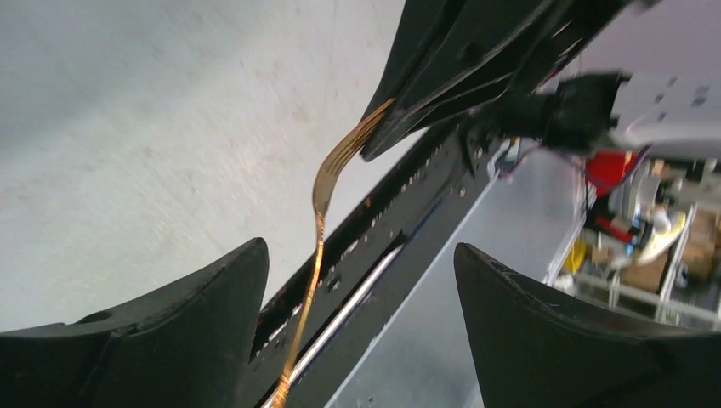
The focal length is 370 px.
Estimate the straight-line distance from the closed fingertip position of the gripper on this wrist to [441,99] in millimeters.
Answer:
78

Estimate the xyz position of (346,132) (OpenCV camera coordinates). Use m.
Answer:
(-0.014, -0.064, 0.321)

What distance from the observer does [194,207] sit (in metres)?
0.242

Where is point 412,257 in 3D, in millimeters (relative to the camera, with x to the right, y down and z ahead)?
(59, 61, 426)

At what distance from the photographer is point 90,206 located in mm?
201

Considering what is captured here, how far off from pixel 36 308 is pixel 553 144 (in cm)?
49.3

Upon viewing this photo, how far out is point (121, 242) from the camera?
215mm

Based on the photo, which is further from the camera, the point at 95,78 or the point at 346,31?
the point at 346,31

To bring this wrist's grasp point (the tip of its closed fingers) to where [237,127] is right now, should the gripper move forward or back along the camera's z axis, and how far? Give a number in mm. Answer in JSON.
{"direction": "forward", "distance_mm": 101}

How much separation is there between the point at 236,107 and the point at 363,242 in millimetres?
179

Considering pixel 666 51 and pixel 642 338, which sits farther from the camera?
pixel 666 51

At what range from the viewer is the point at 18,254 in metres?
0.184

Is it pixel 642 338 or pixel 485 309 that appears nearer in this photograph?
pixel 642 338

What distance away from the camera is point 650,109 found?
1.156 ft

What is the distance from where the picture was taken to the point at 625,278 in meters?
3.616

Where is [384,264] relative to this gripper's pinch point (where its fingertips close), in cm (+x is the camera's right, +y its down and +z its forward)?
(2.6, 4.6, 24.6)

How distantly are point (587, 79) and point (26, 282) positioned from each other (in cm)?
50.9

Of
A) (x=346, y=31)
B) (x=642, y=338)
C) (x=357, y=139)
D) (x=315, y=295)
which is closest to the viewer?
(x=642, y=338)

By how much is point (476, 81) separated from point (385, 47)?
7.69 inches

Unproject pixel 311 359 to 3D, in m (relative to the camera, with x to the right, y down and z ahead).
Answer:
(-0.048, 0.146, 0.347)

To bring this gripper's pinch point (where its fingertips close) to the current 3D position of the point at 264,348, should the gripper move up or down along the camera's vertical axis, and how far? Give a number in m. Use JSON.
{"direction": "down", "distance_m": 0.103}

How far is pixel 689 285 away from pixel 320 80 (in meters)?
4.593

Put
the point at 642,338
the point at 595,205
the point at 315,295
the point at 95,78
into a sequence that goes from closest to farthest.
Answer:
the point at 642,338 < the point at 95,78 < the point at 315,295 < the point at 595,205

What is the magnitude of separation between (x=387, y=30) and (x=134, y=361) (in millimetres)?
331

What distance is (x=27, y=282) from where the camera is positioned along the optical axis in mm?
189

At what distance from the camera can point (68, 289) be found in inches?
7.94

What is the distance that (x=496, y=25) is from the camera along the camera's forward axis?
116mm
